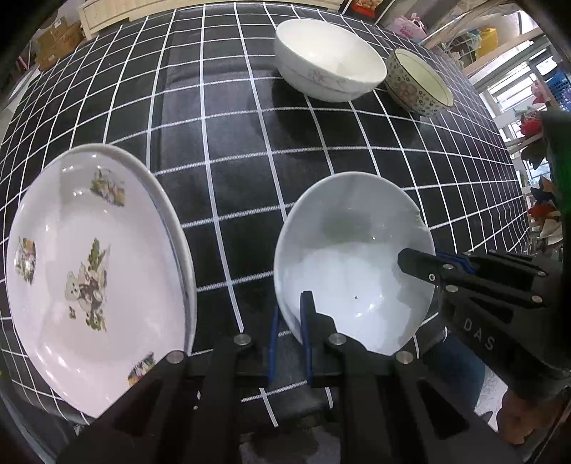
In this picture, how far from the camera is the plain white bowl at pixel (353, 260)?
~16.4 cm
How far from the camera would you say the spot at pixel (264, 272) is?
~15.7 cm
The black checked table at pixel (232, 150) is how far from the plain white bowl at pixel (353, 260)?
~13.0 cm
